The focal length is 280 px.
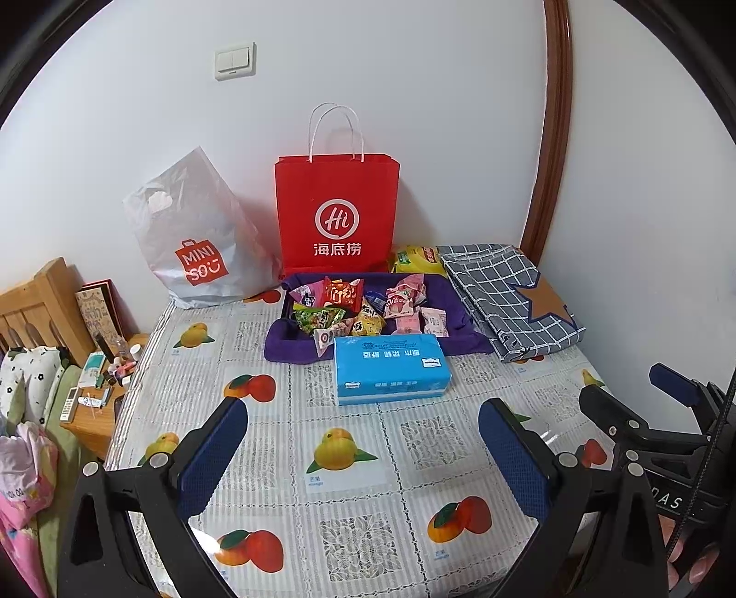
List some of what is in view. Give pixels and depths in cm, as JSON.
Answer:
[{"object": "purple cloth tray", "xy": [453, 301], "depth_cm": 53.0}, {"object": "brown star", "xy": [546, 301], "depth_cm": 55.4}, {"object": "table", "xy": [276, 465], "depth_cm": 30.1}]

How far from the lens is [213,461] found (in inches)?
3.04

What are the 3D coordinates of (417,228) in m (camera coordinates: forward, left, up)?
(0.687, -0.139, 0.232)

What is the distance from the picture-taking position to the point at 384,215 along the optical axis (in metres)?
0.52

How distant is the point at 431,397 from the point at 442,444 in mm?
79

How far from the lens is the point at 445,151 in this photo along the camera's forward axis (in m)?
0.57

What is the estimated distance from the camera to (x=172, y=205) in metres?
0.35

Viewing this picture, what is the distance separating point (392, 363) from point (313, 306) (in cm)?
19.0

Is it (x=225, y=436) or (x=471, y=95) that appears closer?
(x=225, y=436)

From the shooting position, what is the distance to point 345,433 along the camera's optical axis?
1.146ft

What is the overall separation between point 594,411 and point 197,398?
463mm

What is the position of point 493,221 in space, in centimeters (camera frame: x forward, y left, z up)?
(70.4, -36.9, 27.6)

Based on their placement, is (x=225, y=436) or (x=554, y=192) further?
(x=554, y=192)

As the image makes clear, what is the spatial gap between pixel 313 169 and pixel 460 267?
1.201 ft

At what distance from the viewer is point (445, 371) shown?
1.206 feet

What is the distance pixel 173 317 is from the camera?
0.50 m

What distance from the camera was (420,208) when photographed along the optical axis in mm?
653
